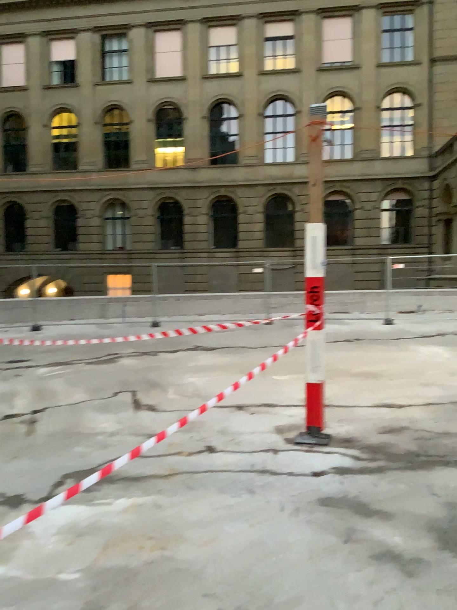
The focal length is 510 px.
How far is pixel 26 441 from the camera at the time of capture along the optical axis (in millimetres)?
4723

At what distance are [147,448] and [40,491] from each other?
1.05 m

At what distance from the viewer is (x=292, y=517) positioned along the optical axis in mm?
3184

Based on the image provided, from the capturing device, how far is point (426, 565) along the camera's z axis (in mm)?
2635

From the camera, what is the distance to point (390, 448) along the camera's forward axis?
14.4 ft

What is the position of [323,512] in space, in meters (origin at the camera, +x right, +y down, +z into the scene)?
(0.61, 1.36, 3.23)

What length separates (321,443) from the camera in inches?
178

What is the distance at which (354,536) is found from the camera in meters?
2.92

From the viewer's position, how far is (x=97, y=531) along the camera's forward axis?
123 inches

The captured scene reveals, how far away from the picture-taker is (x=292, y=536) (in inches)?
116

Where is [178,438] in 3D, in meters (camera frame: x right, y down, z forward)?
(-0.46, 1.32, 4.77)

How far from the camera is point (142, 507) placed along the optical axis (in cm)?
342

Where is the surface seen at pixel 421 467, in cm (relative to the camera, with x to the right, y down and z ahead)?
(151, 131, 394)

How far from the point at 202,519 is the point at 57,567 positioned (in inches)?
35.3
